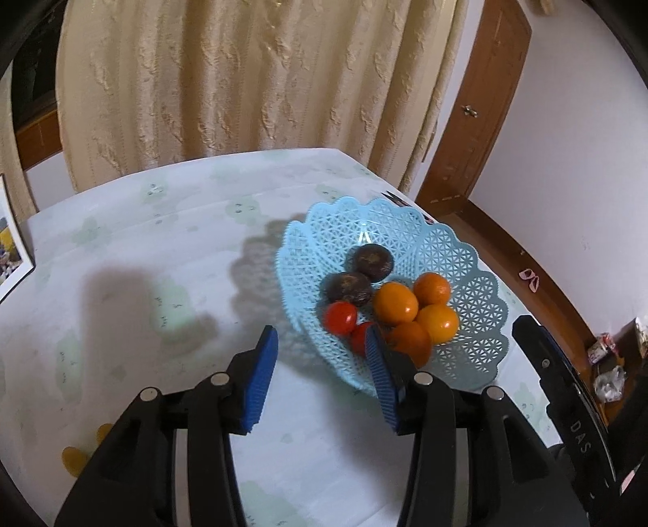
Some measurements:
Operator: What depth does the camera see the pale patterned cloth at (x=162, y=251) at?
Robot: ~23.0 cm
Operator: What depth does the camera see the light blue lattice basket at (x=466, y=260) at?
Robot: ~24.4 cm
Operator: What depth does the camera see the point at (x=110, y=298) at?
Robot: ~17.7 cm
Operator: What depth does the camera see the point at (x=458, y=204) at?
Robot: ~206.9 cm
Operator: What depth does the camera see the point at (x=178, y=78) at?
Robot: ~39.2 cm
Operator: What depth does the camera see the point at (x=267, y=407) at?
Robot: ~15.4 cm
